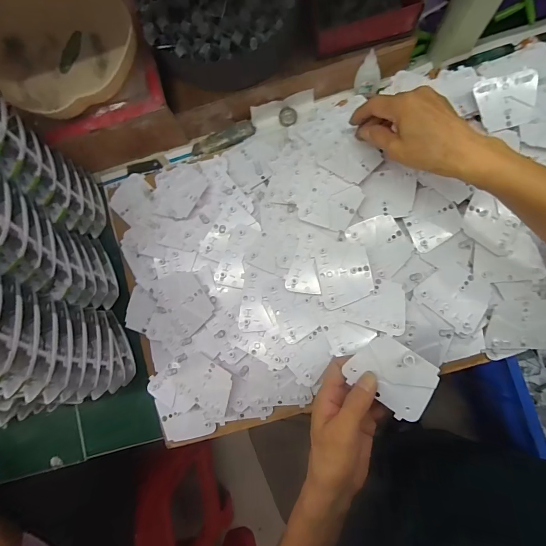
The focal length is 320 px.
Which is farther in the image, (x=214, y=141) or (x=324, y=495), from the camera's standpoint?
(x=214, y=141)

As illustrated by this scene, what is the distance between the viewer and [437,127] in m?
0.318

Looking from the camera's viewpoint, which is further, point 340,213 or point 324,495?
point 340,213

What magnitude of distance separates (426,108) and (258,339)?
1.026 feet

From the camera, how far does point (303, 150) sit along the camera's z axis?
0.440m

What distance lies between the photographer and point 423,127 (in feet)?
1.059

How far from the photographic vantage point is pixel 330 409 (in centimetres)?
32.5

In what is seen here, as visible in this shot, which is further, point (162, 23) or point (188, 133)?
point (188, 133)

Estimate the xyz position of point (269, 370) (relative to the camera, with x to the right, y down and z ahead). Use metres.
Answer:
(-0.004, 0.121, 0.401)

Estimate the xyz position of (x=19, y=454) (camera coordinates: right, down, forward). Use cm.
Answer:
(-36.3, 26.0, 46.2)

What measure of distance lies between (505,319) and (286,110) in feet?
1.365

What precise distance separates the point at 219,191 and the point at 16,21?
34.2 centimetres

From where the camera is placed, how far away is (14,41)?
1.402 feet

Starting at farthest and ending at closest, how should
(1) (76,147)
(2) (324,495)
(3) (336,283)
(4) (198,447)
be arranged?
(4) (198,447), (1) (76,147), (3) (336,283), (2) (324,495)

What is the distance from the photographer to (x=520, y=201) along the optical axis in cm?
30.7

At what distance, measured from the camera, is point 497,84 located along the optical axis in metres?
0.414

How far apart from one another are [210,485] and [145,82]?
40.52 inches

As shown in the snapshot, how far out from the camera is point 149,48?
0.421 meters

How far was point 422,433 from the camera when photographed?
20.62 inches

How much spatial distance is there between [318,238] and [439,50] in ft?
1.058

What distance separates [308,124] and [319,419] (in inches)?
15.04

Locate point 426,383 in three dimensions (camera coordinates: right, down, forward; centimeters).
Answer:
(14.6, 10.5, 30.7)

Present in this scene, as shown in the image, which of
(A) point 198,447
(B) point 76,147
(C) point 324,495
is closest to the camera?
(C) point 324,495
